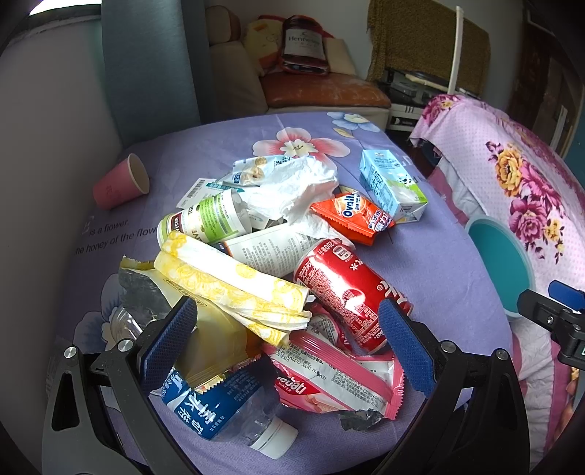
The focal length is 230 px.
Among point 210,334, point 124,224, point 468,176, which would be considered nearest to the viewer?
point 210,334

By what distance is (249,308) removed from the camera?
0.136 meters

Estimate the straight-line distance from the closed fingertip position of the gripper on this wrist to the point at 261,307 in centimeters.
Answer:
1.8

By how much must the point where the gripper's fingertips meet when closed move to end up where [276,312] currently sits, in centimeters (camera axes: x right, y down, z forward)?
(-0.5, 1.1, 0.2)

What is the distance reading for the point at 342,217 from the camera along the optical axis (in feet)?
0.671

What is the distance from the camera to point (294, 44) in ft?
2.856

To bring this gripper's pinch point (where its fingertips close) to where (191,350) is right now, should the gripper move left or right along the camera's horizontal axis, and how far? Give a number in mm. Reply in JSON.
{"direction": "left", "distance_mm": 48}

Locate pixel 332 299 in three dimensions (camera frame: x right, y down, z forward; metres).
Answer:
(0.035, 0.046, 0.159)

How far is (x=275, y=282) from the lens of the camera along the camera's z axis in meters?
0.141

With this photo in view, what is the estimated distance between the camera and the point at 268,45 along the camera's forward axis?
88.1cm

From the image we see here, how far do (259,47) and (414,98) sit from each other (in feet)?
3.515

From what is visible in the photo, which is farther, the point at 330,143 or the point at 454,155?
the point at 454,155

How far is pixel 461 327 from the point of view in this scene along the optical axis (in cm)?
17.2

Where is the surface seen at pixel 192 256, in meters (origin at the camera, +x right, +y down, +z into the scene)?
(-0.071, 0.014, 0.163)

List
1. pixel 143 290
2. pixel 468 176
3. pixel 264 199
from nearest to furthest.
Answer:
pixel 143 290 < pixel 264 199 < pixel 468 176

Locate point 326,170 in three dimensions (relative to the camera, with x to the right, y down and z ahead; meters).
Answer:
(0.052, -0.084, 0.271)

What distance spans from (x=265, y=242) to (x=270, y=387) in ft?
0.406

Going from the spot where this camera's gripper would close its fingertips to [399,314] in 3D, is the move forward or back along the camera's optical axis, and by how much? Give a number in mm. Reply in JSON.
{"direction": "back", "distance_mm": 43}

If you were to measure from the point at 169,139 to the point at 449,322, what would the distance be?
1.914 feet

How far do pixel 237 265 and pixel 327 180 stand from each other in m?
0.152

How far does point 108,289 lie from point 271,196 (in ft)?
0.757

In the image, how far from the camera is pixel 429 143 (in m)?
0.634

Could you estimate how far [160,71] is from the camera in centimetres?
36.3

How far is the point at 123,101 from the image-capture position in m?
0.353

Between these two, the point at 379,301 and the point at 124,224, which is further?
the point at 124,224

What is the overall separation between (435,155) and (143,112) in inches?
35.52

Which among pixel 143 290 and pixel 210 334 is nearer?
pixel 210 334
